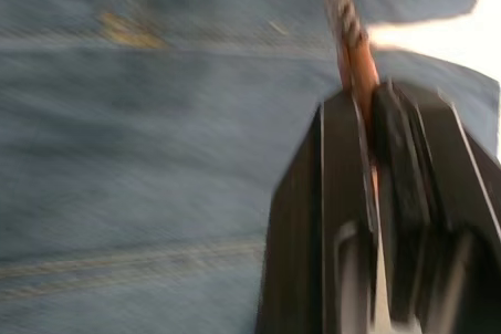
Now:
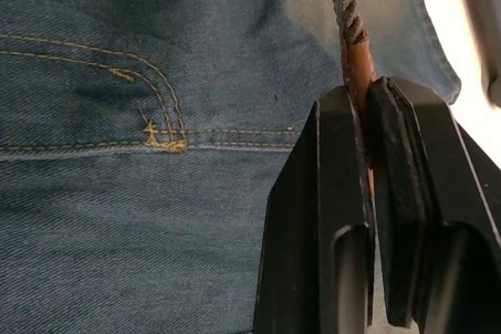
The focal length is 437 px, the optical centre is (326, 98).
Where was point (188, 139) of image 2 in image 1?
[158, 35]
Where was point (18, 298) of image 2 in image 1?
out of view
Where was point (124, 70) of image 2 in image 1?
out of view
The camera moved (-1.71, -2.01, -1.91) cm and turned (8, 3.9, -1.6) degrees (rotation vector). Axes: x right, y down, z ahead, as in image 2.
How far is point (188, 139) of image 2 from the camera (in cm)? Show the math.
Match in image 1: (158, 35)
Lens distortion: small
With the camera's turn undone = (158, 35) rotated by (-8, -3.9, 1.6) degrees = (126, 90)
Parallax in x = 126 - 188 = -62 px
Pixels from centre = 126 - 326 = -200 px
Depth = (focal length × move right - pixels from centre × move ahead) / parallax = (437 × (-1.71) - (-200) × (-1.91)) / (-62) = (-747.27 - 382) / (-62) = -1129.27 / (-62) = 18.2 cm
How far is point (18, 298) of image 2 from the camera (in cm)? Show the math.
Match in image 1: out of view, so can't triangulate
Depth ≈ 13.0 cm
